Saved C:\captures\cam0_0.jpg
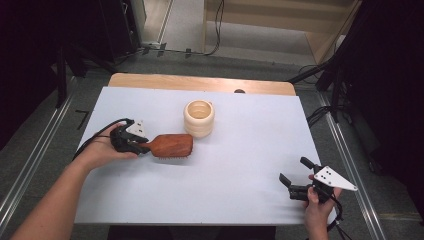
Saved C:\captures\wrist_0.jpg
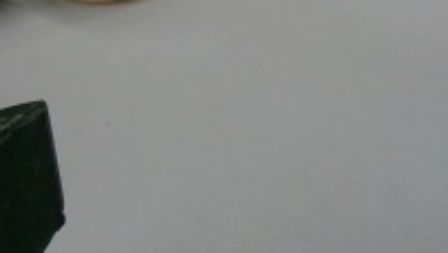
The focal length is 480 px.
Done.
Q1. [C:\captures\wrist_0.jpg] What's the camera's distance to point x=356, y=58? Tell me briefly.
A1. The range from the camera to point x=356, y=58 is 26.9 cm.

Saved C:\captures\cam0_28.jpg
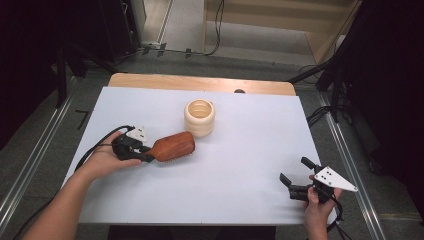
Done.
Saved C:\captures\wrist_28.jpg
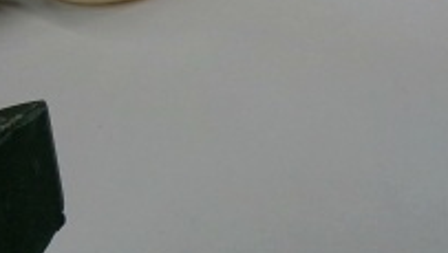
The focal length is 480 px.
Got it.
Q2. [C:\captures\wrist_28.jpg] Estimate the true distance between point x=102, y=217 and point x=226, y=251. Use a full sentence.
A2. The direct distance between point x=102, y=217 and point x=226, y=251 works out to 5.1 cm.

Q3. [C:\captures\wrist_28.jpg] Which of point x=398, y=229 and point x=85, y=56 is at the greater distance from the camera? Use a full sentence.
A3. Of point x=398, y=229 and point x=85, y=56, the more distant from the viewpoint is point x=85, y=56.

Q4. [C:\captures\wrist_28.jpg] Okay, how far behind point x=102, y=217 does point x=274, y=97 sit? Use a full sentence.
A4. Relative to the camera, point x=274, y=97 is deeper than point x=102, y=217 by 5.9 cm.

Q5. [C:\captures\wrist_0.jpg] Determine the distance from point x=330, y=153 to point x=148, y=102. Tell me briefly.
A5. The Euclidean distance from point x=330, y=153 to point x=148, y=102 measures 9.6 cm.

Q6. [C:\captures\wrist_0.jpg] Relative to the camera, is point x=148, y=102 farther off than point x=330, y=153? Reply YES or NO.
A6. YES

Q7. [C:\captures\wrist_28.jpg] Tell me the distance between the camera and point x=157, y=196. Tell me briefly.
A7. The scene depth at point x=157, y=196 is 19.2 cm.

